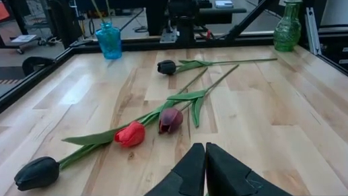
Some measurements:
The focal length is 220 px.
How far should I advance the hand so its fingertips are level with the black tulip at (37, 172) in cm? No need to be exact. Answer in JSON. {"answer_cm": 12}
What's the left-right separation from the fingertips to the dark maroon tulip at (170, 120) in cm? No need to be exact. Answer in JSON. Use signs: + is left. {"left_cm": 3}
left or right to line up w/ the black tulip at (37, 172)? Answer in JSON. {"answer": "left"}
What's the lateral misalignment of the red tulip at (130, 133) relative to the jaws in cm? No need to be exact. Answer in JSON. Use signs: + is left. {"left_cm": 9}
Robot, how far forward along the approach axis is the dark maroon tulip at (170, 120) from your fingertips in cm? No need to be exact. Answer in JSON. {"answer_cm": 22}
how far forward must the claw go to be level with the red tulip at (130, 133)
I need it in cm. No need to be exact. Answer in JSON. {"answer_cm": 19}
